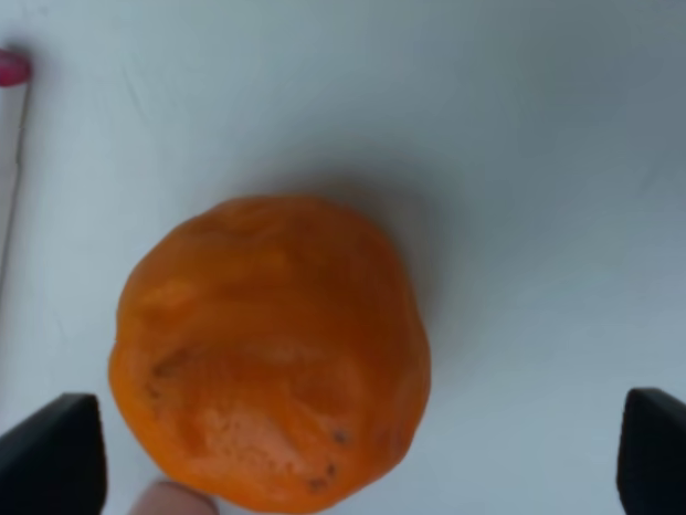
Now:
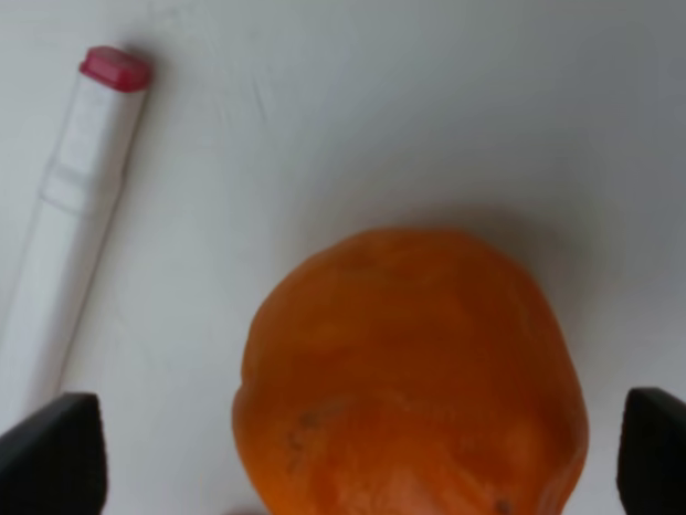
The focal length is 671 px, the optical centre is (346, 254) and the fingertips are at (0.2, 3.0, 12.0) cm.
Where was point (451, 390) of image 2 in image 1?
[286, 334]
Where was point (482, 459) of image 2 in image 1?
[318, 394]
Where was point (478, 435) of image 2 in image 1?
[310, 373]
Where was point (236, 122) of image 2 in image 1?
[114, 108]
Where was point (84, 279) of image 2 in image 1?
out of view
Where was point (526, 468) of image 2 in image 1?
[358, 400]
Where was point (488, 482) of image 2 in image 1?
[326, 415]
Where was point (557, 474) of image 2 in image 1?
[390, 405]
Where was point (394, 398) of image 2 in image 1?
[235, 344]
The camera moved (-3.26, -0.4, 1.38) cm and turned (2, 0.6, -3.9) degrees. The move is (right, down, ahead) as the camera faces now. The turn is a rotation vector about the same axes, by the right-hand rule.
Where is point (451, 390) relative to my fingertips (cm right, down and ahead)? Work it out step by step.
Match in image 1: (286, 334)
Lens distortion: small
Without the rotation = (286, 334) rotated by (-2, -0.6, 3.9) degrees = (272, 353)
Shift in x = 272 - 451 = -179 px
Pixels from centre = 272 - 346 = -74 px
Depth = (focal length * move right - pixels from centre * move ahead) / shift = (671 * (-3.26) - (-74) * 1.38) / (-179) = (-2187.46 - (-102.12)) / (-179) = -2085.34 / (-179) = 11.6 cm
Right of the camera = (x - centre x) * depth / focal length = (451 - 346) * 11.6 / 671 = 1.8 cm
Down from the camera = (y - centre y) * depth / focal length = (390 - 254) * 11.6 / 671 = 2.4 cm
Offset = (right, down, depth) - fingertips = (1.8, 2.4, 11.6) - (0.2, 3.0, 12.0) = (1.6, -0.6, -0.4) cm
Between the fingers? yes
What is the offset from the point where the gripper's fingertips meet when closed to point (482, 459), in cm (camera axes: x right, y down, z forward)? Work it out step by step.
Match in image 1: (318, 394)
Lens distortion: small
Without the rotation = (318, 394) rotated by (-2, -0.6, 3.9) degrees = (300, 416)
Shift in x = 300 - 482 = -182 px
Pixels from centre = 300 - 346 = -46 px
Depth = (focal length * move right - pixels from centre * move ahead) / shift = (671 * (-3.26) - (-46) * 1.38) / (-182) = (-2187.46 - (-63.48)) / (-182) = -2123.98 / (-182) = 11.7 cm
Right of the camera = (x - centre x) * depth / focal length = (482 - 346) * 11.7 / 671 = 2.4 cm
Down from the camera = (y - centre y) * depth / focal length = (459 - 254) * 11.7 / 671 = 3.6 cm
Offset = (right, down, depth) - fingertips = (2.4, 3.6, 11.7) - (0.2, 3.0, 12.0) = (2.2, 0.6, -0.3) cm
Between the fingers? maybe
